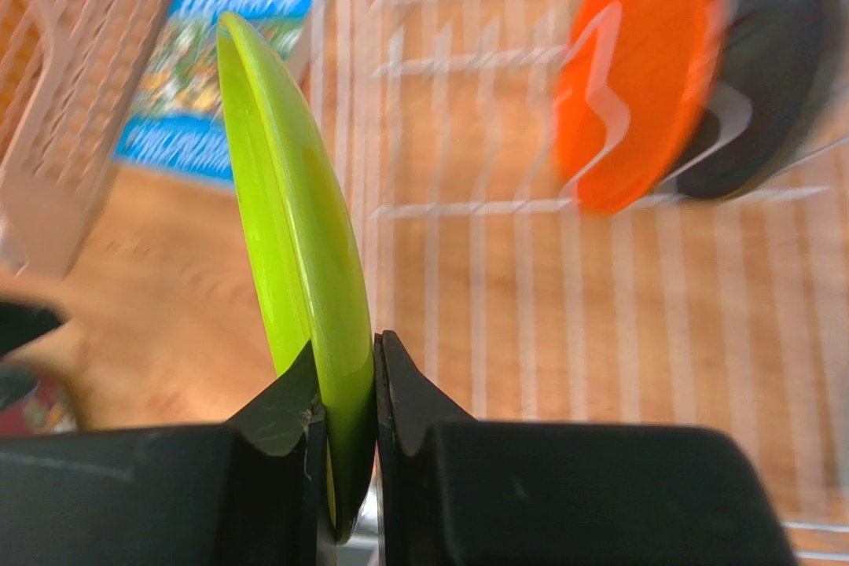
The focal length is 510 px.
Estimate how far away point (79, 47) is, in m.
0.385
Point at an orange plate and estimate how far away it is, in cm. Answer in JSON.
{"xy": [645, 42], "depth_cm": 24.9}
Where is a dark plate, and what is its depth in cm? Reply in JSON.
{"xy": [785, 34], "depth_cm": 24.5}
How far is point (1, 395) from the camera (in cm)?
19.5
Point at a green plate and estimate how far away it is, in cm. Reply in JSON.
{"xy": [292, 209], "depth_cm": 9.6}
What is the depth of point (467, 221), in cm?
37.0
